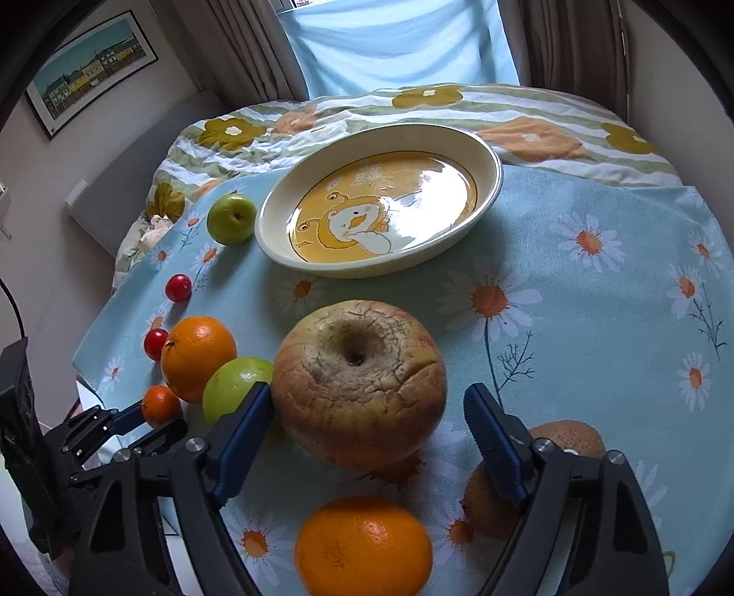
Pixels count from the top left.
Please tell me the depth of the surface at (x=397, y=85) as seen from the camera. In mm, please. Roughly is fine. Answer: 1107
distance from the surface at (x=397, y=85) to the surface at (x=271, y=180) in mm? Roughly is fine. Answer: 1300
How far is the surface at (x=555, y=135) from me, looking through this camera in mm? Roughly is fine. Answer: 491
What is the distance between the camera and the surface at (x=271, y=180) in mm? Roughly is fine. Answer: 332
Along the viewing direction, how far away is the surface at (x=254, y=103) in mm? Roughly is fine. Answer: 1175
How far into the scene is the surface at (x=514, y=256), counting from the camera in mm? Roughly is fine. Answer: 165
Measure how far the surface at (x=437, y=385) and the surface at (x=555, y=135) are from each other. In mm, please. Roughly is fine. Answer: 770
